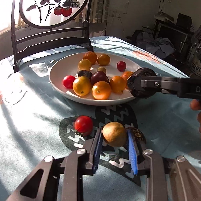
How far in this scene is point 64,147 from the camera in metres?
0.15

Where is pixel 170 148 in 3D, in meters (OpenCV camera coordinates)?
(0.123, 0.088, 0.153)

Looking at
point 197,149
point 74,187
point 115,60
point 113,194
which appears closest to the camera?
point 74,187

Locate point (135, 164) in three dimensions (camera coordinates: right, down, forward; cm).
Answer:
(2.4, 4.7, 6.7)

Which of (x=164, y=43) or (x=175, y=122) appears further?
(x=164, y=43)

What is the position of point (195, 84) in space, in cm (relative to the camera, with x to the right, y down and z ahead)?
(8.3, -1.5, 6.8)

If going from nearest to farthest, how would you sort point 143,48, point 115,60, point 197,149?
point 197,149 → point 115,60 → point 143,48

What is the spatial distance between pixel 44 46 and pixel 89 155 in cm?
48.8

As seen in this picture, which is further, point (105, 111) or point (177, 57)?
point (177, 57)

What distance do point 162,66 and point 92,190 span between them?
1.583 ft

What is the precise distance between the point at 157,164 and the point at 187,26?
162.2cm

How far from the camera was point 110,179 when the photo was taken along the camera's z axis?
0.12 m

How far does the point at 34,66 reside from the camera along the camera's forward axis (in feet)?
1.06

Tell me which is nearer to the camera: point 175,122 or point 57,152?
point 57,152

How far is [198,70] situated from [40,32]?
1776 mm

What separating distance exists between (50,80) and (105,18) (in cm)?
100.9

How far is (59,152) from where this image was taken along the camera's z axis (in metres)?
0.15

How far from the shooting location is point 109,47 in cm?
49.5

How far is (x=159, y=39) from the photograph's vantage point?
1091mm

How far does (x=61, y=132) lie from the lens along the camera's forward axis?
0.17m

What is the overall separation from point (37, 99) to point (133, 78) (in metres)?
0.21

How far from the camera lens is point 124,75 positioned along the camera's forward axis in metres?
0.25

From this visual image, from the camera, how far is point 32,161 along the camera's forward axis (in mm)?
126
